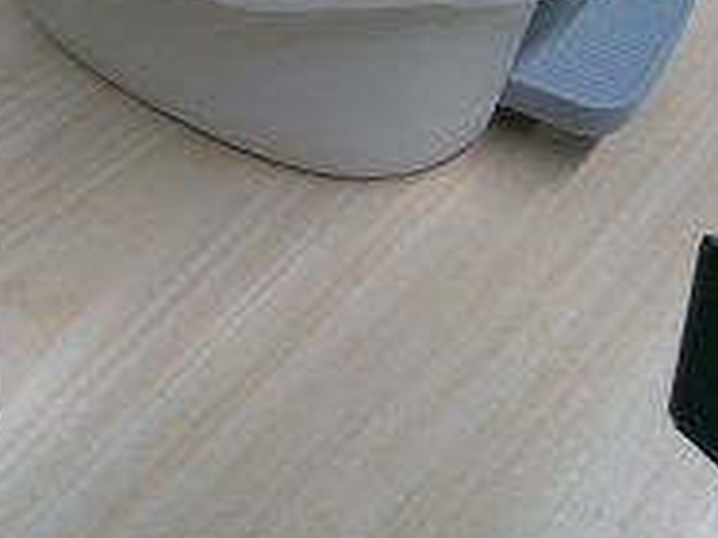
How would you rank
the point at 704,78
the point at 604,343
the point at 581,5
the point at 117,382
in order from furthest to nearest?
the point at 704,78
the point at 581,5
the point at 604,343
the point at 117,382

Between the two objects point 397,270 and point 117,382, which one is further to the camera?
point 397,270

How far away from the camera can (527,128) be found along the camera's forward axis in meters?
0.257

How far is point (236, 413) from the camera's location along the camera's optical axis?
0.642 feet

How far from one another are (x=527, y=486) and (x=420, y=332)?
0.044 metres

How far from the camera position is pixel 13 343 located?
0.651 feet

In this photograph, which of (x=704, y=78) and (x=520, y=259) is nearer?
(x=520, y=259)

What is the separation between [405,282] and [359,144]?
3.9 cm

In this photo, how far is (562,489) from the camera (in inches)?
7.72

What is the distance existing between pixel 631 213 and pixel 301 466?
0.120m

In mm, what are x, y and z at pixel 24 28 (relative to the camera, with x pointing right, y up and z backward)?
(-111, 79, -261)

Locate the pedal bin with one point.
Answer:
(293, 48)

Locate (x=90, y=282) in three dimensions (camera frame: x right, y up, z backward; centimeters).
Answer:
(-7.0, -0.4, -21.1)

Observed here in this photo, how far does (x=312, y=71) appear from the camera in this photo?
0.659 ft

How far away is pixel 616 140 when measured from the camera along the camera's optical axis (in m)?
0.259

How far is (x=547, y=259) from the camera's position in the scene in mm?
231

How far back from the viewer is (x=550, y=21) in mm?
243

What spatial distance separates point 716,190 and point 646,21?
0.172 ft
